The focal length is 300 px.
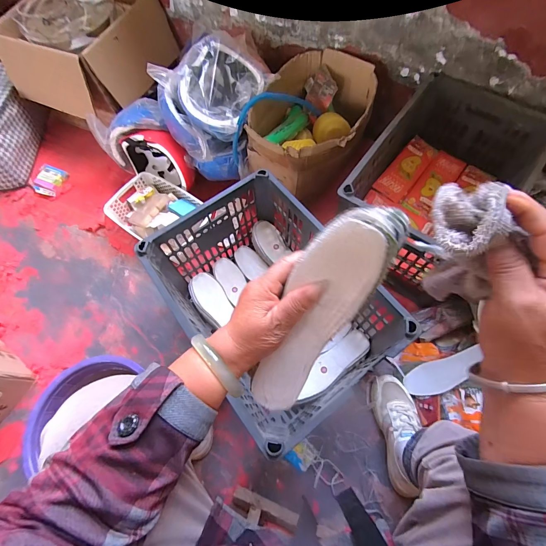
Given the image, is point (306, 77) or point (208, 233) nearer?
point (208, 233)

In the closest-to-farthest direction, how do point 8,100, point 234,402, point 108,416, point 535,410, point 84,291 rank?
point 535,410 → point 108,416 → point 234,402 → point 84,291 → point 8,100

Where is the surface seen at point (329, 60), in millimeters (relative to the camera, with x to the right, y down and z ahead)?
(167, -625, 886)

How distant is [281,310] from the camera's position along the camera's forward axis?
0.281 m

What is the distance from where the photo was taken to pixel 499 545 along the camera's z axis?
233mm

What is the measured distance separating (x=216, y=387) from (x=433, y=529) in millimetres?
289

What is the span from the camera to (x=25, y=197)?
1.046m

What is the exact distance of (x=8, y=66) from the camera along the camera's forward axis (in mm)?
949

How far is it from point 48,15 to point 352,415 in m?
1.475

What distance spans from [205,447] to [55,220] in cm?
87.4

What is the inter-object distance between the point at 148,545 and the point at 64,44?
4.079ft

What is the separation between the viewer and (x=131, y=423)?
0.256 m

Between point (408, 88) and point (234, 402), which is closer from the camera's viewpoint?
point (234, 402)

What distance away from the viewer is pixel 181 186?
93.6 centimetres

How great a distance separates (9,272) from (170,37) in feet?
3.126

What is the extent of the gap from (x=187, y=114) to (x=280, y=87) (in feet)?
0.880

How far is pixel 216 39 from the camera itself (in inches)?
30.86

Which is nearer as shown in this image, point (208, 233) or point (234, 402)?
point (234, 402)

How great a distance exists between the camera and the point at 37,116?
1.134 meters

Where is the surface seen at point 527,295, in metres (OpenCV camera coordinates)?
(0.173, 0.015, 0.205)

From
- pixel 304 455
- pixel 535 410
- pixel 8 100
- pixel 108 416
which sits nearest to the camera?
pixel 535 410

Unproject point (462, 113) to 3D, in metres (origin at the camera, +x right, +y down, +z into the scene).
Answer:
(0.524, -0.442, 0.836)

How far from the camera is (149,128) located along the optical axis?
89.1 centimetres
